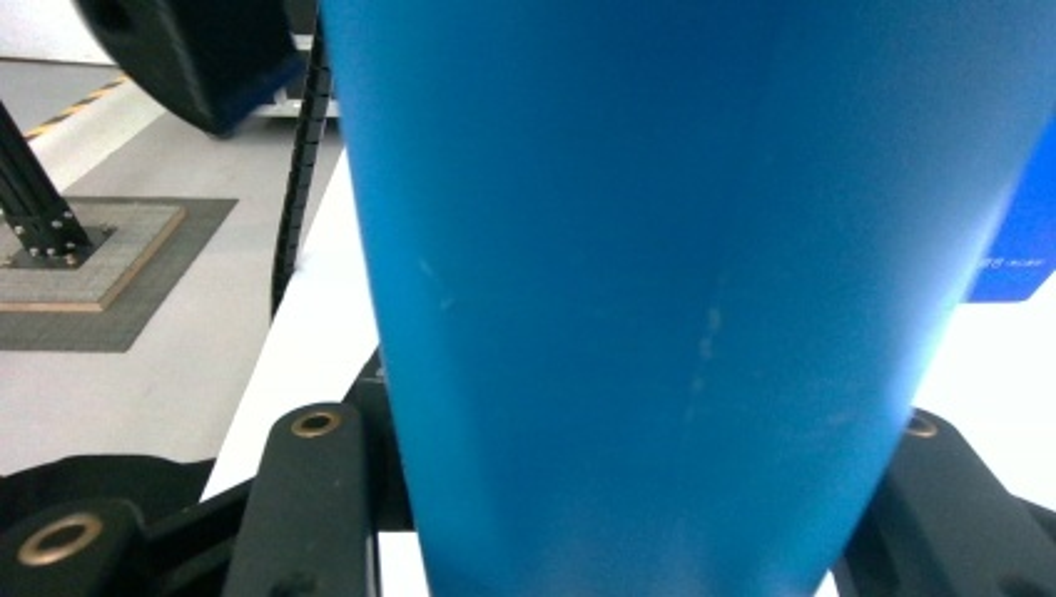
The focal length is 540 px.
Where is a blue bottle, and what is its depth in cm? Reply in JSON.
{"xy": [683, 185], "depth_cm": 3.6}
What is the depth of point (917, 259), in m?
0.041
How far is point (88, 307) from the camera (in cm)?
121.8
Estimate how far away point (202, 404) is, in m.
1.035
